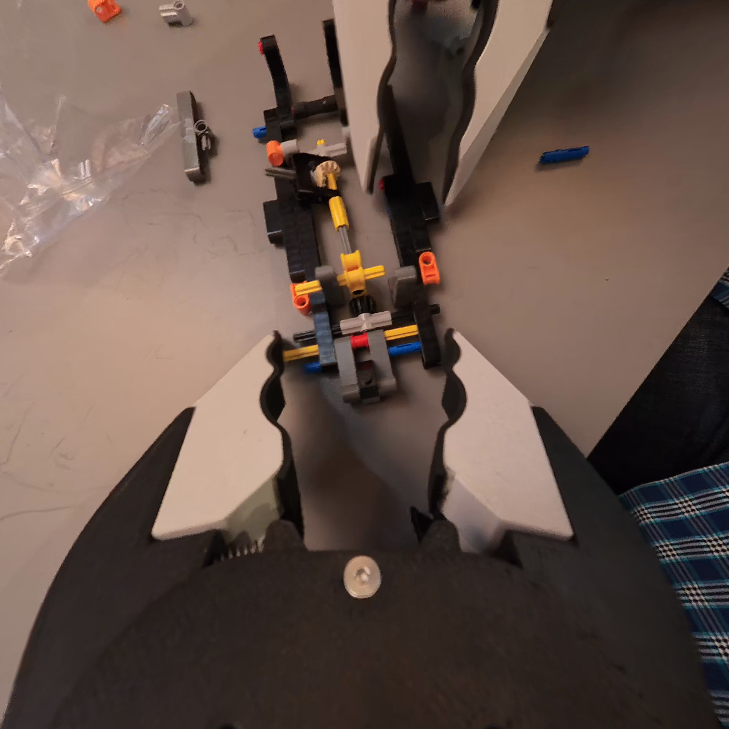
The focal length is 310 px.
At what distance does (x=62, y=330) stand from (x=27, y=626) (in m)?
0.13

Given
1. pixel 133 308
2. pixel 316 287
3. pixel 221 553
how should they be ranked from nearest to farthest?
1. pixel 221 553
2. pixel 316 287
3. pixel 133 308

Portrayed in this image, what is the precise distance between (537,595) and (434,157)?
19.4 centimetres

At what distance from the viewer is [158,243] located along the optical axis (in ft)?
0.54

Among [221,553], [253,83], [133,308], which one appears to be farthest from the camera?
[253,83]

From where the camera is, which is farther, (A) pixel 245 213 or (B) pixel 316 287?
(A) pixel 245 213

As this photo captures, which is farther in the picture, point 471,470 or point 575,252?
point 575,252

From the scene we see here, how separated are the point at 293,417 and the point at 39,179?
197mm

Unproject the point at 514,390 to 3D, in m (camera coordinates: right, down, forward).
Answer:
(0.047, 0.008, 0.095)

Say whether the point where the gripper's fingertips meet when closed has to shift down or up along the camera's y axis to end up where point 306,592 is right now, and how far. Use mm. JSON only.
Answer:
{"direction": "down", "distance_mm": 51}

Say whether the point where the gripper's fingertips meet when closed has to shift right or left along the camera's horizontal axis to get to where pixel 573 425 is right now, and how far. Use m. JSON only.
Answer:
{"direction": "right", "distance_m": 0.098}

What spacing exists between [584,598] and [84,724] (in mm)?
71

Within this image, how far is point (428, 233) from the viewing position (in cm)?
16.2

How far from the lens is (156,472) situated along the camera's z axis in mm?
70

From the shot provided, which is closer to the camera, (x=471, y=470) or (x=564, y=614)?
(x=564, y=614)

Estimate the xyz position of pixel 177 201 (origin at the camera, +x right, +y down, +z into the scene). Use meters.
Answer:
(-0.103, -0.089, 0.168)

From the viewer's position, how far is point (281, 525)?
5.9cm

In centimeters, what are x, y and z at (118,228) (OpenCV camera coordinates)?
(-13.3, -7.4, 16.5)

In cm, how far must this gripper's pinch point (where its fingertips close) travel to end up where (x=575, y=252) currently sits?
11.7

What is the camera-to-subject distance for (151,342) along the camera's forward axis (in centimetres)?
15.4

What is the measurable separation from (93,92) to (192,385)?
0.19 metres

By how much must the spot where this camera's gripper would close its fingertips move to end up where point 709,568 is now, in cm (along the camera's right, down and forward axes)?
(17.9, 12.2, 0.8)

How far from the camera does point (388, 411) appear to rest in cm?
14.6

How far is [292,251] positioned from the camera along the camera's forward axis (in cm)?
15.1

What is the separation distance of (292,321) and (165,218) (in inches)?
3.62

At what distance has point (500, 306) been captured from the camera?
0.15m

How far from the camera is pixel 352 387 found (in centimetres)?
13.4
